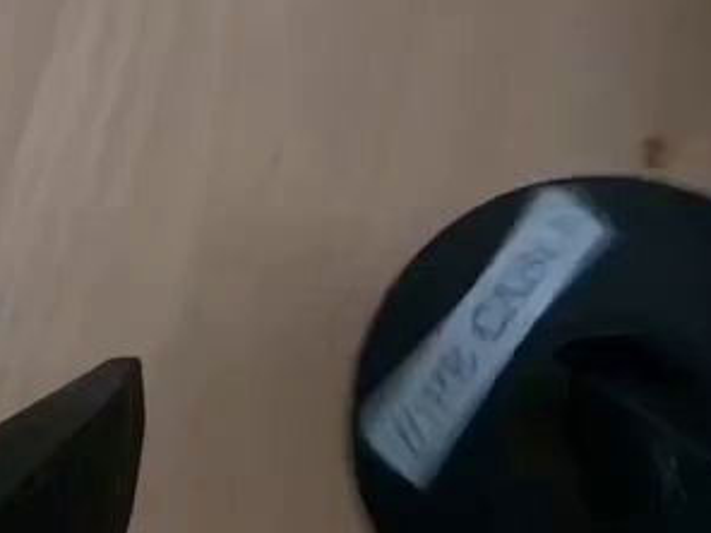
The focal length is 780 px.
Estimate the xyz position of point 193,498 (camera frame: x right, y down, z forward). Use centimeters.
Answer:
(-2.9, 4.1, 13.4)

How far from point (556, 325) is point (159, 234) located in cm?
7.2

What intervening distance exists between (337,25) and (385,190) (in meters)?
0.032

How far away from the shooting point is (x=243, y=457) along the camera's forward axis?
0.135 metres

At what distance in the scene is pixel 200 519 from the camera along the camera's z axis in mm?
134

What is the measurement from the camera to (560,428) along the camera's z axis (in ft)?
0.355

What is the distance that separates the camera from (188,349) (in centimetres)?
13.7

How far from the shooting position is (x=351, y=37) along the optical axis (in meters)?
0.142

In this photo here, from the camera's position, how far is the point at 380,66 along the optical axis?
0.141 meters

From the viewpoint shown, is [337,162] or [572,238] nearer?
[572,238]

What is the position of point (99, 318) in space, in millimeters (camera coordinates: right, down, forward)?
(-47, 9, 138)

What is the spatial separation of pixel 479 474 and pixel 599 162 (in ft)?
0.200

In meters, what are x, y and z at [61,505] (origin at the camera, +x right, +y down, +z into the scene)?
(-0.029, 0.024, 0.075)

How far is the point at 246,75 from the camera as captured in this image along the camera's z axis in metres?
0.142

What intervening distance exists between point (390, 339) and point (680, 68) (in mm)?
74

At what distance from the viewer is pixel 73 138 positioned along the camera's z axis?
0.465 feet

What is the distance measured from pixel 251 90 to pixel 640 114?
0.225 ft

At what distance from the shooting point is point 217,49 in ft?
0.468

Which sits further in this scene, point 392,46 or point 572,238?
point 392,46

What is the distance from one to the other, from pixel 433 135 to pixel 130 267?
0.195 feet
